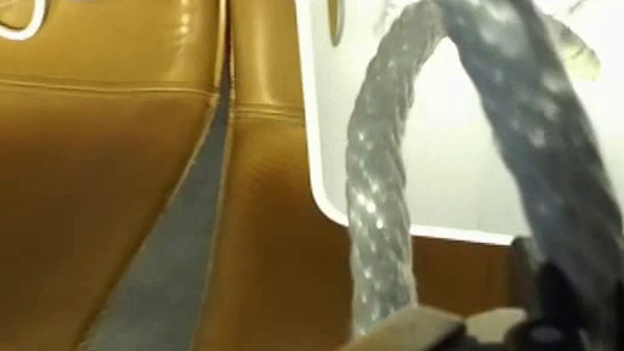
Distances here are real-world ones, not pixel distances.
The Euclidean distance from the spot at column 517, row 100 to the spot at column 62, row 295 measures 17.3 inches.
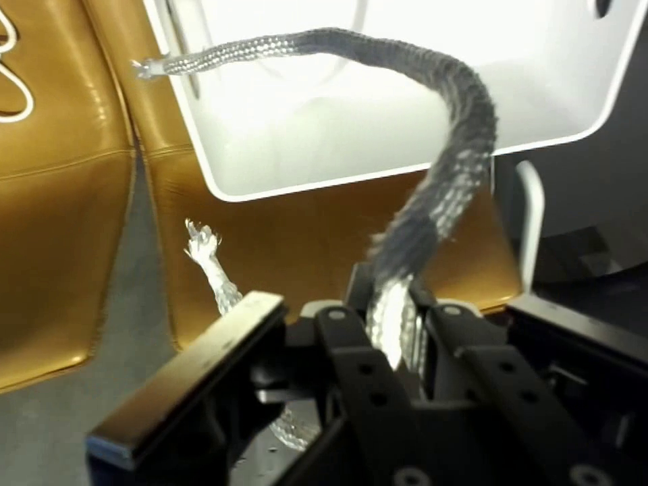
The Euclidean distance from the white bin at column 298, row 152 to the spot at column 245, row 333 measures 17.1 inches.
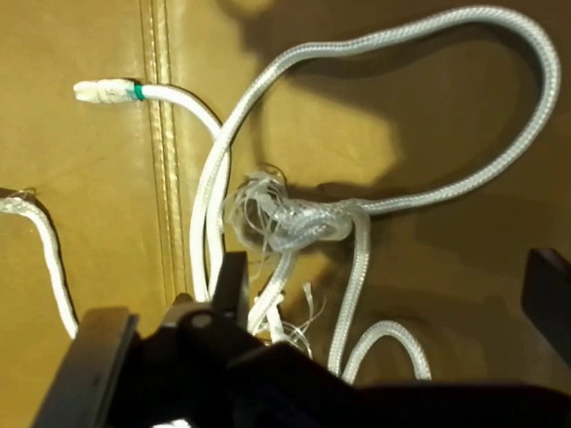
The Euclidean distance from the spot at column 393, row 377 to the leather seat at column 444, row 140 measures 4.5 inches.
